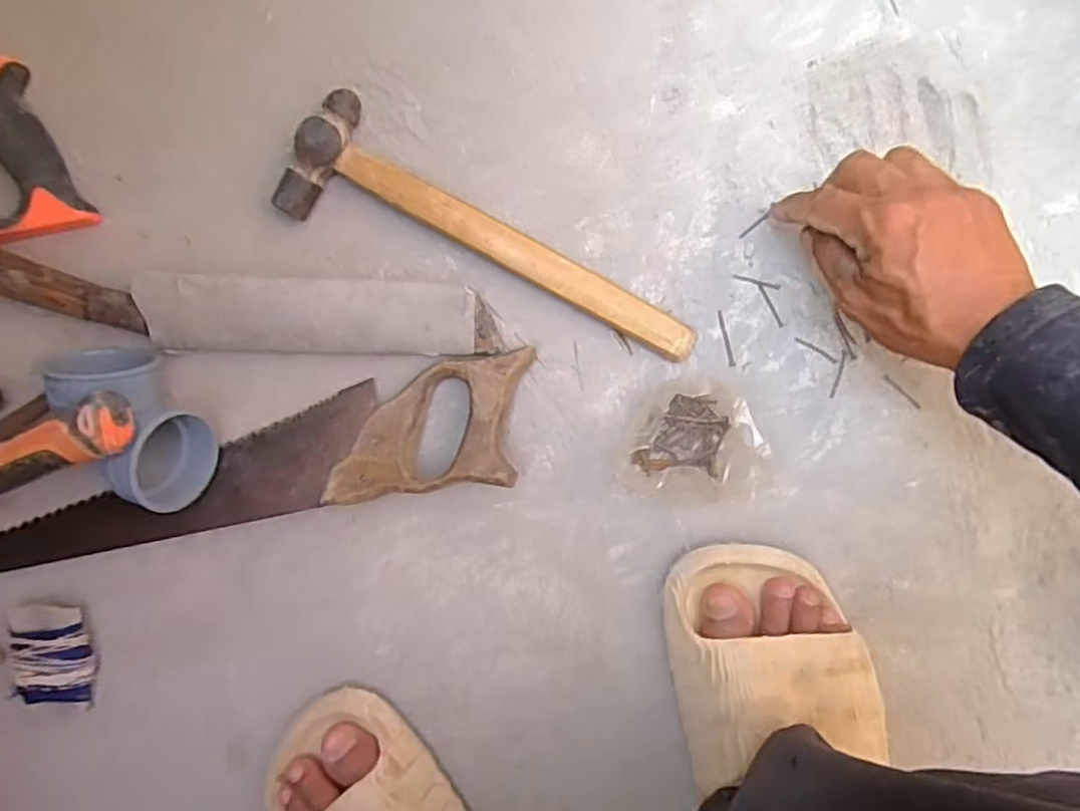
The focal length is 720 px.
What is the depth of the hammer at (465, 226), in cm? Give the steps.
Edges: (278, 180), (695, 338)
True size across the view ≈ 29.8 cm
Size in pixels = √((695 − 278)² + (338 − 180)²) = 446 px
Distance from the camera = focal length × true size / size in pixels = 720 × 29.8 / 446 = 48.1 cm
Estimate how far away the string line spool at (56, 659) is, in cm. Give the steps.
Edges: (49, 603), (49, 704)
True size across the view ≈ 7.0 cm
Size in pixels = 704 − 603 = 101 px
Distance from the camera = focal length × true size / size in pixels = 720 × 7.0 / 101 = 49.9 cm
